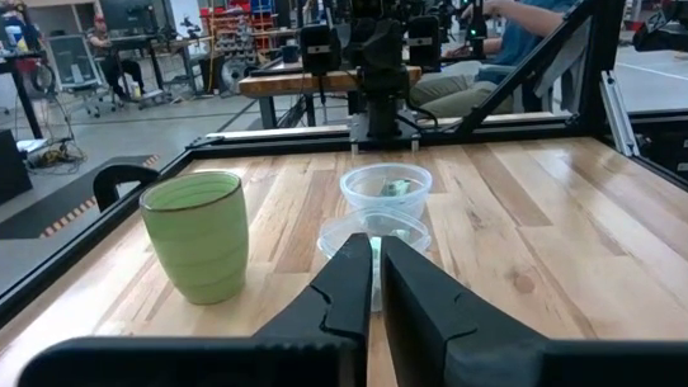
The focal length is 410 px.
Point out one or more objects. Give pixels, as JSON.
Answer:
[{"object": "seated person", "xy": [529, 18]}, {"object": "tubs", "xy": [386, 188]}]

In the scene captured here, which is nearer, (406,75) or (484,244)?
(484,244)

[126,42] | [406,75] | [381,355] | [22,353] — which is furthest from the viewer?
[126,42]

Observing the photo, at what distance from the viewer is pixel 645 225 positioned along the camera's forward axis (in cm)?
45.2

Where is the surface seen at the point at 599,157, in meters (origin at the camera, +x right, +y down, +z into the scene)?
(0.402, -0.056, 0.642)

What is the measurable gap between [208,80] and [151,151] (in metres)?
1.546

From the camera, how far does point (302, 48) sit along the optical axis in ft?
1.919

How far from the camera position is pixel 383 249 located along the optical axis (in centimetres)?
9.6

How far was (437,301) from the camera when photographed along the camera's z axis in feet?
0.231

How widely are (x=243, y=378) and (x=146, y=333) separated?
1.244 feet

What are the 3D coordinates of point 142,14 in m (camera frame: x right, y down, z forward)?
(-2.194, -1.952, 4.401)

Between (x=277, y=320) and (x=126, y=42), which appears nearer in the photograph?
(x=277, y=320)

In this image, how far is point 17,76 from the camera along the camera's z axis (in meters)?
3.555

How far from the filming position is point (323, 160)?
74.6cm

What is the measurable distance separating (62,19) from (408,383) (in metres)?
5.538

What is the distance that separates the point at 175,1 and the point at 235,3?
920mm

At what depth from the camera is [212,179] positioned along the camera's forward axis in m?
0.396

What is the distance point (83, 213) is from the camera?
2738mm
